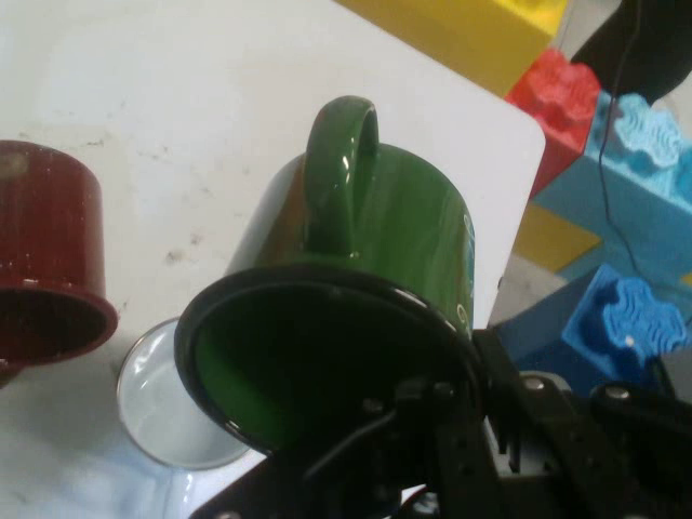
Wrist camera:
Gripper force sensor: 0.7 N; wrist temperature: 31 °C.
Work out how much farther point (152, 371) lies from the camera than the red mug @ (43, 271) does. Point (152, 371) is 56mm farther back.
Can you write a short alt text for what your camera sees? A robot gripper is at a glossy mug above a white table, with other cups and colorful blocks nearby.
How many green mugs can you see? Just one.
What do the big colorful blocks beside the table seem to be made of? They seem to be made of plastic.
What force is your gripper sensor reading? My gripper force sensor is reading 0.7 N.
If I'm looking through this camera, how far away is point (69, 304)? 378mm.
